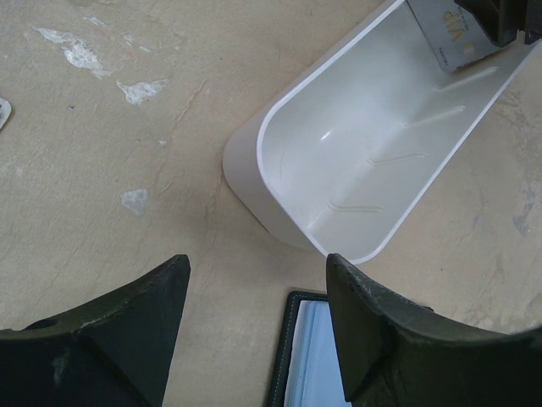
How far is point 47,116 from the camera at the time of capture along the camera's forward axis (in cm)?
19.0

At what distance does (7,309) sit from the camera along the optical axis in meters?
0.184

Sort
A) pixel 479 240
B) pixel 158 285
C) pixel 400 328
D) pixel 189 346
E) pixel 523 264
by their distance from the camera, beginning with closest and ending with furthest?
pixel 400 328, pixel 158 285, pixel 189 346, pixel 479 240, pixel 523 264

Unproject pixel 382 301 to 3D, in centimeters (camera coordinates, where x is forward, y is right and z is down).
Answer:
(9.0, 2.9, 2.6)

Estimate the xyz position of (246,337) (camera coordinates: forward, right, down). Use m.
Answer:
(0.244, -0.021, 0.098)

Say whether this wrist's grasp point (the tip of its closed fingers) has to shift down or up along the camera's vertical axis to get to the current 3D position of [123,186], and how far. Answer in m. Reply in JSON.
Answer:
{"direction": "up", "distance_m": 0.037}

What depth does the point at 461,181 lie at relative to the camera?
339mm

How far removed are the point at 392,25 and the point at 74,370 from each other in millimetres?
331

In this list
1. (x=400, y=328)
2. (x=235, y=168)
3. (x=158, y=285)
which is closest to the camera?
(x=400, y=328)

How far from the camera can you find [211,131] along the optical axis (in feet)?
0.757

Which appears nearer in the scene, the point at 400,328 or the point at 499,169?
the point at 400,328

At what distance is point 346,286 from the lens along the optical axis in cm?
11.0

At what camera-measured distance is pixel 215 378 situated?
0.770 ft

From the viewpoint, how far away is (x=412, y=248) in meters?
0.312

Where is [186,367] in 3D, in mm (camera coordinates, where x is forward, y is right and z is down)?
(226, -61, 111)

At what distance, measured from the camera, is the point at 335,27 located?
0.894 ft

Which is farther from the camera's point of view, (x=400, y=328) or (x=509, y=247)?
(x=509, y=247)

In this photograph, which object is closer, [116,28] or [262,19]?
[116,28]

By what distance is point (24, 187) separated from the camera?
186mm

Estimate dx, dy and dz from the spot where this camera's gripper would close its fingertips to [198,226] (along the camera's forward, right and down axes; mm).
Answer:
(80, -45, -11)

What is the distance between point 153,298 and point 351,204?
0.178m

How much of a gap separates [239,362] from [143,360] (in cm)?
16.4

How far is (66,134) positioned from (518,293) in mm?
476

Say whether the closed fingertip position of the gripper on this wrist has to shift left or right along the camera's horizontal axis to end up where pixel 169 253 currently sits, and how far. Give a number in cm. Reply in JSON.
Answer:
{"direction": "left", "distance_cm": 6.3}

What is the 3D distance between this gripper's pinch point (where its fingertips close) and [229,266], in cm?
9.5

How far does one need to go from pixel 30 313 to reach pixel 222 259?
11.7cm

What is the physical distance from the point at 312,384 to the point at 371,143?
0.203m
